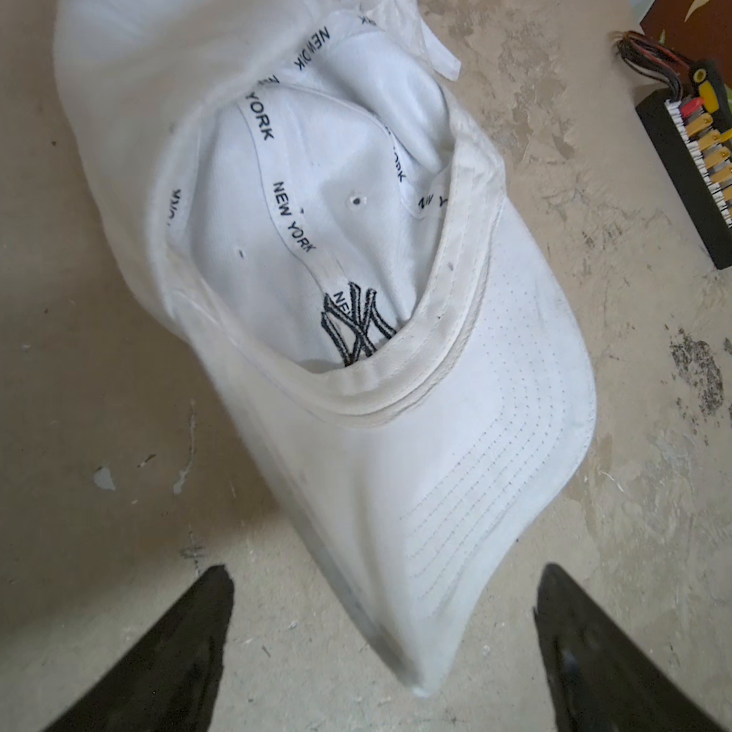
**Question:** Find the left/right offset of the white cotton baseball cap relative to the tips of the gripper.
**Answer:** 23 mm to the left

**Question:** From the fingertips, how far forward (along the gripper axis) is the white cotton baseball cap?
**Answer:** 101 mm

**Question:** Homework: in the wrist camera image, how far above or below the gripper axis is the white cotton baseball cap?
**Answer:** 30 mm up

